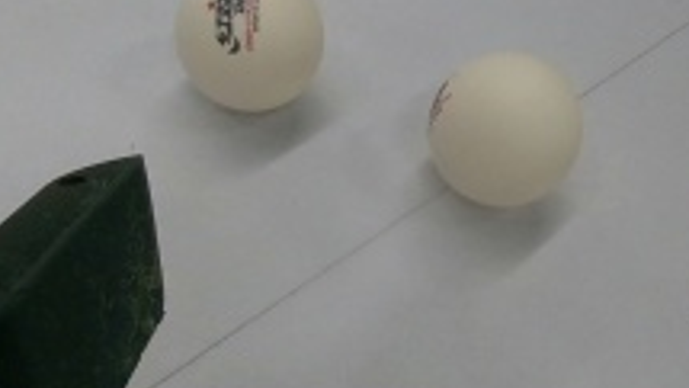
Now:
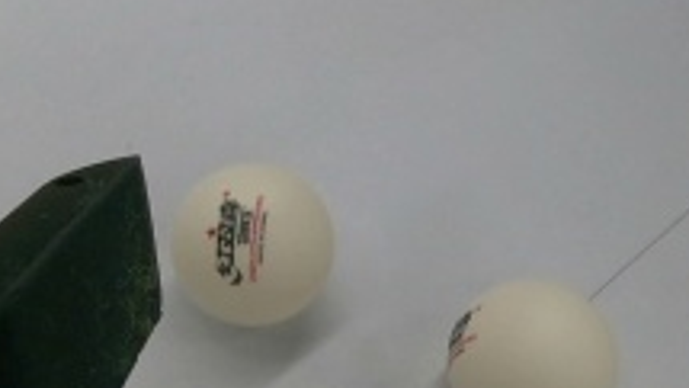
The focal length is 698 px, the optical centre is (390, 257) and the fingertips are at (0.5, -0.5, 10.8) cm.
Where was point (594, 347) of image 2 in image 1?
[561, 108]
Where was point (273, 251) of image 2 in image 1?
[267, 25]
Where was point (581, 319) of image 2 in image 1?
[550, 83]
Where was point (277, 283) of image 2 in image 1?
[271, 56]
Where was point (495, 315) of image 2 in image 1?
[470, 79]
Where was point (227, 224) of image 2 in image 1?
out of view
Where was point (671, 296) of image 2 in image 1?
[645, 108]
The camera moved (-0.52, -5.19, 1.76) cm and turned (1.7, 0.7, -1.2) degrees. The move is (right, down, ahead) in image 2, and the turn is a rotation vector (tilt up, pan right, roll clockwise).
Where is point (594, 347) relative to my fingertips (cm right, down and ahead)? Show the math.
Match in image 1: (561, 108)
Lens distortion: small
Without the rotation = (561, 108) rotated by (-1.7, -0.7, 1.2) degrees = (554, 133)
Disparity in y = 133 - 347 = -214 px
Pixels from centre = 133 - 257 = -124 px
Depth = (focal length * move down - pixels from centre * move ahead) / disparity = (698 * (-5.19) - (-124) * 1.76) / (-214) = (-3622.62 - (-218.24)) / (-214) = -3404.38 / (-214) = 15.9 cm
Right of the camera = (x - centre x) * depth / focal length = (594 - 390) * 15.9 / 698 = 4.6 cm
Down from the camera = (y - centre y) * depth / focal length = (347 - 257) * 15.9 / 698 = 2.1 cm
From the fingertips = (right, down, depth) - fingertips = (4.6, 2.1, 15.9) - (0.5, -0.5, 10.8) = (4.1, 2.6, 5.1) cm
Between the fingers? no
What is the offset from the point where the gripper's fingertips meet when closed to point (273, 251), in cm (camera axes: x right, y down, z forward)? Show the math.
Match in image 1: (267, 25)
Lens distortion: small
Without the rotation = (267, 25) rotated by (-1.7, -0.7, 1.2) degrees = (264, 45)
Disparity in y = 45 - 251 = -206 px
Pixels from centre = 45 - 257 = -212 px
Depth = (focal length * move down - pixels from centre * move ahead) / disparity = (698 * (-5.19) - (-212) * 1.76) / (-206) = (-3622.62 - (-373.12)) / (-206) = -3249.5 / (-206) = 15.8 cm
Right of the camera = (x - centre x) * depth / focal length = (273 - 390) * 15.8 / 698 = -2.6 cm
Down from the camera = (y - centre y) * depth / focal length = (251 - 257) * 15.8 / 698 = -0.1 cm
From the fingertips = (right, down, depth) - fingertips = (-2.6, -0.1, 15.8) - (0.5, -0.5, 10.8) = (-3.1, 0.4, 5.0) cm
Between the fingers? no
